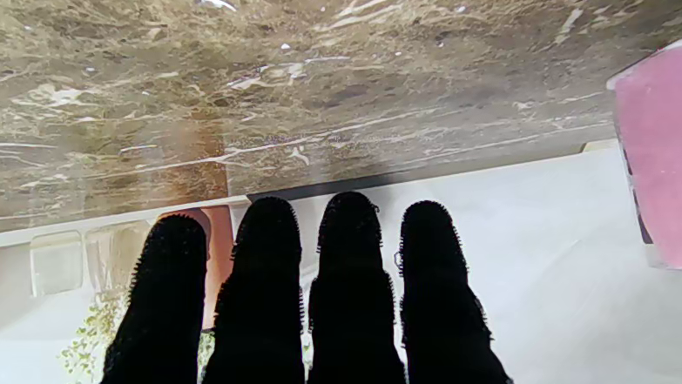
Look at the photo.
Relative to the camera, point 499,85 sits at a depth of 33.1 cm.
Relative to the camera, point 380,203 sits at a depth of 67.2 cm.
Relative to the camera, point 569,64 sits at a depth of 31.2 cm.
